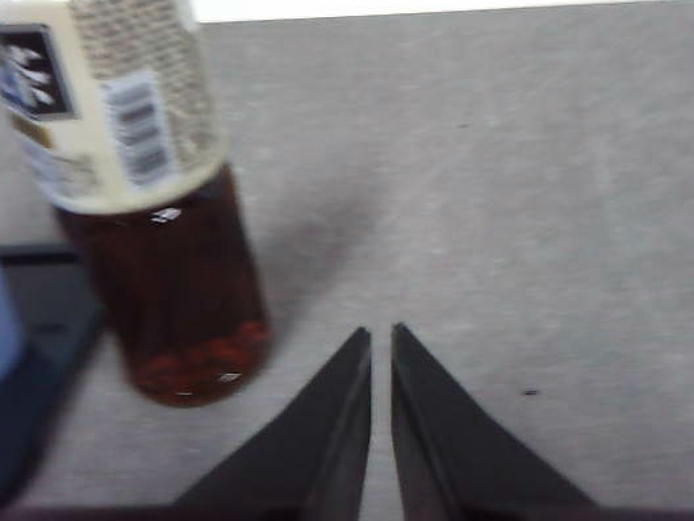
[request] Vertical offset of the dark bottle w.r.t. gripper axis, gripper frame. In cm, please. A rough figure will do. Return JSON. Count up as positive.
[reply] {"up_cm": 2}
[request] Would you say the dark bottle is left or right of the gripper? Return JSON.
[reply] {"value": "left"}
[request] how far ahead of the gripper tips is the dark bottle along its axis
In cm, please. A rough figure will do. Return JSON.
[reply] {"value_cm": 8}
